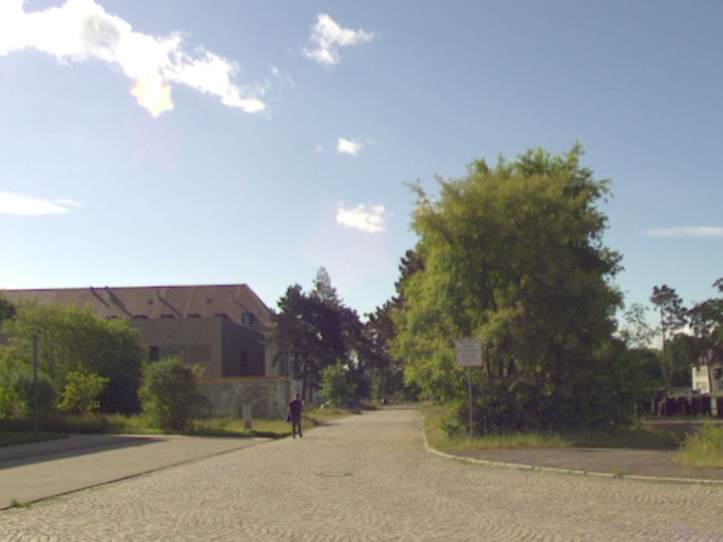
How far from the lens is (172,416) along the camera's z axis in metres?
38.5

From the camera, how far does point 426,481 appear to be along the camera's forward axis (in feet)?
53.3

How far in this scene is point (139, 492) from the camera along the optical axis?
1491 centimetres

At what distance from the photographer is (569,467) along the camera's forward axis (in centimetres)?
1732

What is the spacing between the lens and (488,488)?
584 inches

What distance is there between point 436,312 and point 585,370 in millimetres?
5136

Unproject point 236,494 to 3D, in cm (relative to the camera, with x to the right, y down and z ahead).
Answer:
(-197, 346, 1440)

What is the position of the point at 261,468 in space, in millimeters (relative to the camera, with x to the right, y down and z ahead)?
(-2151, 4195, 19698)

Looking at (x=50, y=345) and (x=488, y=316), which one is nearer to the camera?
(x=488, y=316)

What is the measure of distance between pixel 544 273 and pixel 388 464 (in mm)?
9206

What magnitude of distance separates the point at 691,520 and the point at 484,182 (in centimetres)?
1827

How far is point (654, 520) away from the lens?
1043 cm

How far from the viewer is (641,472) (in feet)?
52.5

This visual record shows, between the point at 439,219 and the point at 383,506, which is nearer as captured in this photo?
the point at 383,506

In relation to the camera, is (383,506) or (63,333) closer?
(383,506)

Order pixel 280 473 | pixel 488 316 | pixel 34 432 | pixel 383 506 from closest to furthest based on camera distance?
pixel 383 506 < pixel 280 473 < pixel 488 316 < pixel 34 432

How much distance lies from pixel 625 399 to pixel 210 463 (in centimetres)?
1230

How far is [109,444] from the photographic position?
30721mm

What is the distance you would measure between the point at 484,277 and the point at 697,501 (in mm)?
15441

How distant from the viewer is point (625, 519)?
10611 mm

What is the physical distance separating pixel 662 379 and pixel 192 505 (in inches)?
700

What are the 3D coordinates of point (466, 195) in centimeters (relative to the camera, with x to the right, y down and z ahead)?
(307, -211, 2673)

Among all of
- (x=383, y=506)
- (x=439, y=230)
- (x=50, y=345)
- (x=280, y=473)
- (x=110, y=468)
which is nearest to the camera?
(x=383, y=506)
